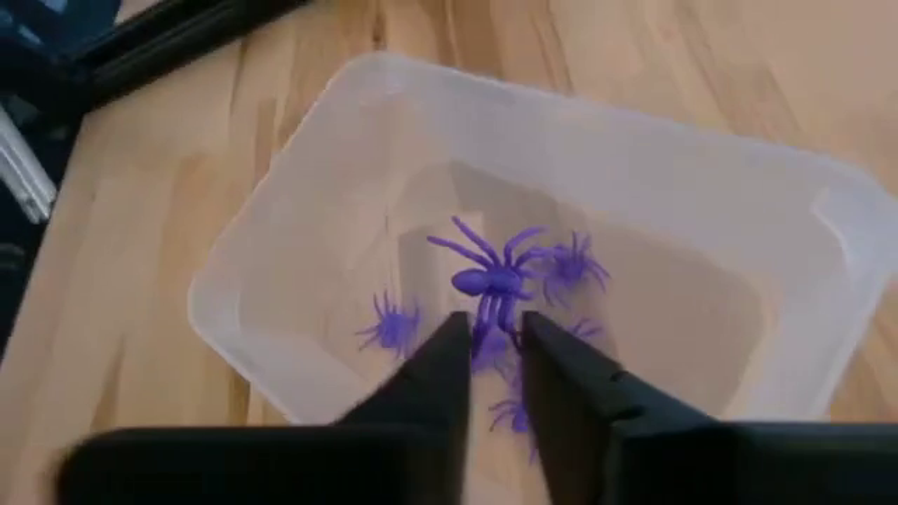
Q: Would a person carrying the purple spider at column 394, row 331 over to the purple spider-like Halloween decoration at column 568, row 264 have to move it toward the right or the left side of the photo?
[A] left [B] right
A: [B] right
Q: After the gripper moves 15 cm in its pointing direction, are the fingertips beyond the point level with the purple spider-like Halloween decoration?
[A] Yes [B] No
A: [A] Yes
